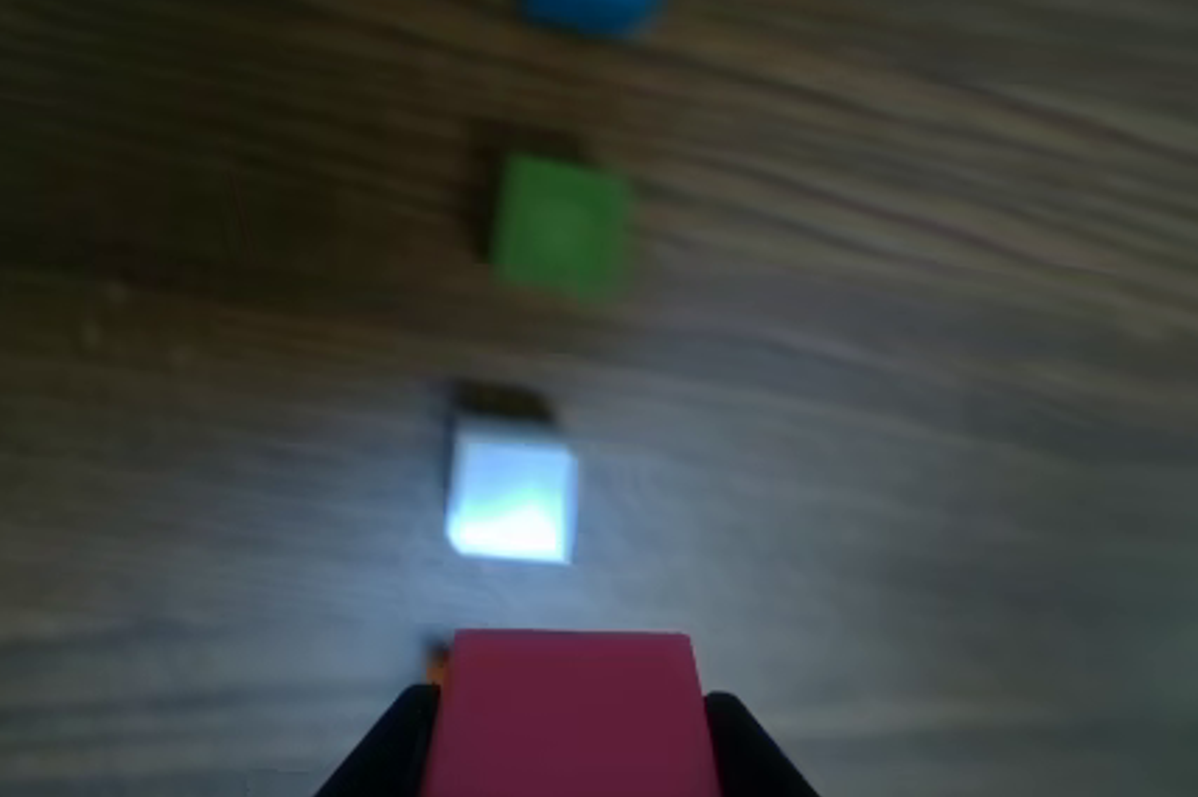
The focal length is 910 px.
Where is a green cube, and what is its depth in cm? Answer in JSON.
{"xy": [568, 203], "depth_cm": 19.3}
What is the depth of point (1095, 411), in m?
0.245
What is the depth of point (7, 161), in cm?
20.2
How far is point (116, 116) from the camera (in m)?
0.204
